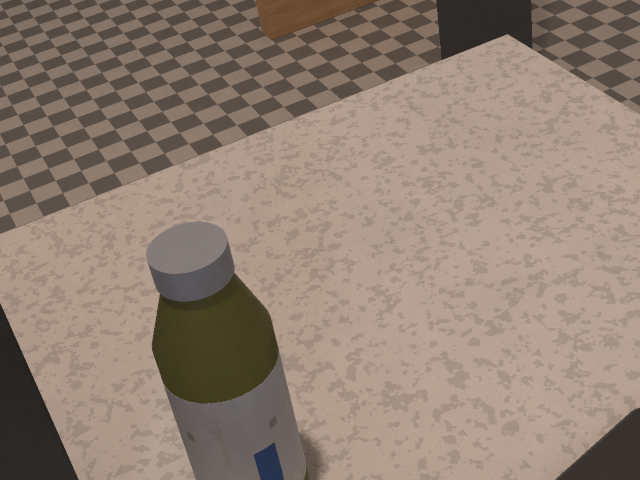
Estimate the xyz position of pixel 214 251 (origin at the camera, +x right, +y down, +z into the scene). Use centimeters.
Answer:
(-3.8, 0.4, 38.1)

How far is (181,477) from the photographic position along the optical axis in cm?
48.5

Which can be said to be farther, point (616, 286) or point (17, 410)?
point (616, 286)

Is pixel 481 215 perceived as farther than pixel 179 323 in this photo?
Yes

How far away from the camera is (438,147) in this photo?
0.665 m

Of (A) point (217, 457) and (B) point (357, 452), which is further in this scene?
(B) point (357, 452)

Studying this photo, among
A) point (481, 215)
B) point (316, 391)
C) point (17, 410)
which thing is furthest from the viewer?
point (481, 215)

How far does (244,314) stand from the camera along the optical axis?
39.5 centimetres

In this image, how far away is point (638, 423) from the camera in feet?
1.492

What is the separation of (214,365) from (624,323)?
0.227 meters

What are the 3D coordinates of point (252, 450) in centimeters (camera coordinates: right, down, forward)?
(-2.7, 8.3, 42.0)

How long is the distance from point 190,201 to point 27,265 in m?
0.105

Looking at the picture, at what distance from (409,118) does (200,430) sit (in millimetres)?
339

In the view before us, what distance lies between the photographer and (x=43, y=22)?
8.905 feet

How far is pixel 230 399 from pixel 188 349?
27 millimetres

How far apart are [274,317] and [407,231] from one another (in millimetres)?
96

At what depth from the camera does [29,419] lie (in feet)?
1.234

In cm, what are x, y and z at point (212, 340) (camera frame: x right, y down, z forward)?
(-3.9, 3.7, 38.9)

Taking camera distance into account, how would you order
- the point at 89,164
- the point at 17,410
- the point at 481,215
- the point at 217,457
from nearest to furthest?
the point at 17,410
the point at 217,457
the point at 481,215
the point at 89,164

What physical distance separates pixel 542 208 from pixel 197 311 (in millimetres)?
277

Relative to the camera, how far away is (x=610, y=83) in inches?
81.91

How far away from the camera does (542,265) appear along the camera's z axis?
1.846 ft

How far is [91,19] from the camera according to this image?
2684mm
